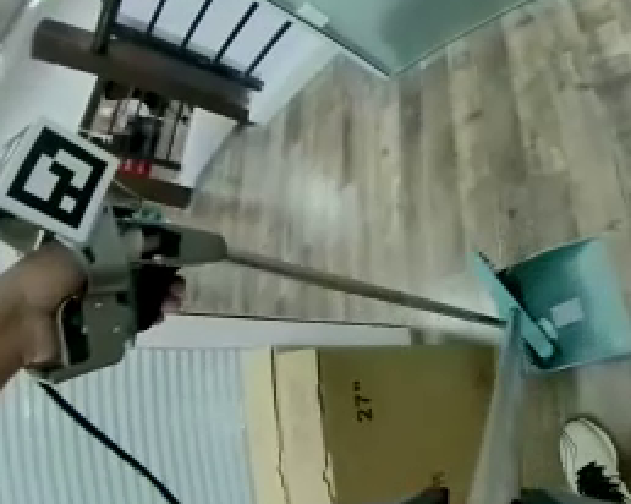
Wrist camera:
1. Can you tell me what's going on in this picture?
A hand holds a gripper device with a black-and-white square marker, grasping a long pole that leads to a teal dustpan on a wood-look floor, near a cardboard box and a dark railing.
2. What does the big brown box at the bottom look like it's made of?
It looks like it's made of cardboard.
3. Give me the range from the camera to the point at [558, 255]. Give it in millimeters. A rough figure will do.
605
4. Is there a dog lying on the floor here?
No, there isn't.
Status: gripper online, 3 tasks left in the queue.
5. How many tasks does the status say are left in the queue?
3 tasks
